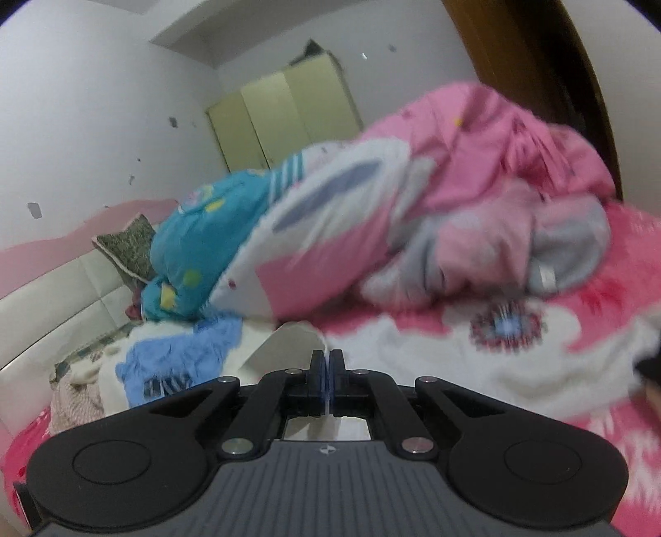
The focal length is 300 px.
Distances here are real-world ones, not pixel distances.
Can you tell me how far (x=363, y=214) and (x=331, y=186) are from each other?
8.4 centimetres

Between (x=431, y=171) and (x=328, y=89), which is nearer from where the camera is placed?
(x=431, y=171)

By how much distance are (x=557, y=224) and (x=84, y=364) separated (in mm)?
1139

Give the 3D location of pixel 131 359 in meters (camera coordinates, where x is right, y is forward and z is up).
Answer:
(-0.400, 0.521, -0.158)

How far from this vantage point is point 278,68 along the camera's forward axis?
6.720 ft

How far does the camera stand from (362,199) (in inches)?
21.60

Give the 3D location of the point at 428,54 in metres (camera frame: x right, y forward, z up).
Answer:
(0.750, 1.764, 1.719)

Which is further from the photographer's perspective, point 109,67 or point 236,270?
point 109,67

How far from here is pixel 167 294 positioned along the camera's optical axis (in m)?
0.71

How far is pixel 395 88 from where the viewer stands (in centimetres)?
193.6

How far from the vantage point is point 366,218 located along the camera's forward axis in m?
0.55

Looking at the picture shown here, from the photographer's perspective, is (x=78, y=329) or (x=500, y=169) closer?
(x=500, y=169)

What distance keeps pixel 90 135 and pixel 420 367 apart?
5.402 feet

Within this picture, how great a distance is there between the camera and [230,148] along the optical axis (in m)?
2.03

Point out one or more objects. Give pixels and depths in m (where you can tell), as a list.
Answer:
- wardrobe [285,112]: 1.840 m
- padded headboard [54,289]
- white garment [289,347]
- pink-grey garment [537,248]: 0.425 m

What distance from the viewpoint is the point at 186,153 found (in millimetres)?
1727

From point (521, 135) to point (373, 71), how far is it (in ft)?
5.79

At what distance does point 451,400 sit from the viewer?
0.07 m
